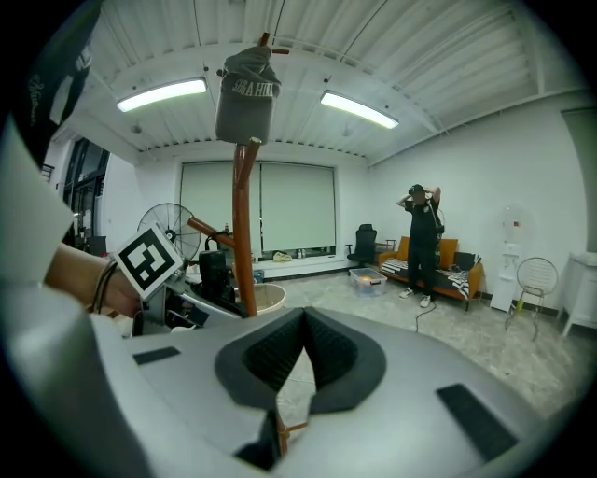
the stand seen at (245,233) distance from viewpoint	25 centimeters
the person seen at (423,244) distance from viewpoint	160 centimeters
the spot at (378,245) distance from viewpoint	318 centimeters
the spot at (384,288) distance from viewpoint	218 centimeters
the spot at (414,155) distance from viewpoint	224 centimeters
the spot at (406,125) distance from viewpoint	184 centimeters
